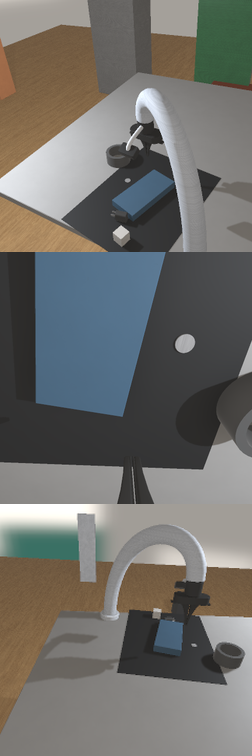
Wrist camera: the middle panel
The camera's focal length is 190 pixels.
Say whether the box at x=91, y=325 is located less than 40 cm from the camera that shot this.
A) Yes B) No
A) Yes

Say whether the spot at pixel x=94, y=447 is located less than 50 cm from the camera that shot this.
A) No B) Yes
B) Yes

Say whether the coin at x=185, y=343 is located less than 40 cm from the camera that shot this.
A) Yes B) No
A) Yes

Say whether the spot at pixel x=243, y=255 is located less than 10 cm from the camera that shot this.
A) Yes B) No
B) No

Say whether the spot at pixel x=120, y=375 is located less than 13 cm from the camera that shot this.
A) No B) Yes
A) No

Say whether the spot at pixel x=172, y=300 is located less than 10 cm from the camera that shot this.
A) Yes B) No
B) No

